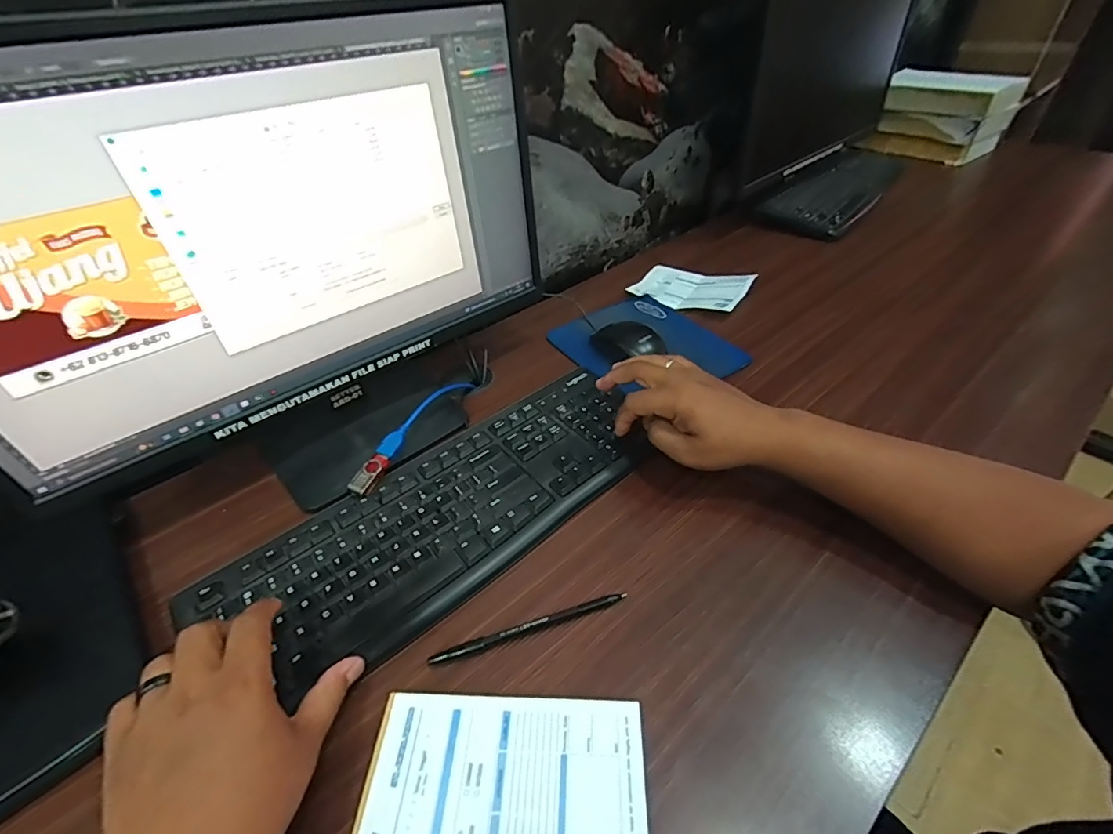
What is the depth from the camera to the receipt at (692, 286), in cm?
72.2
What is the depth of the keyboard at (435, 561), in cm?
44.2
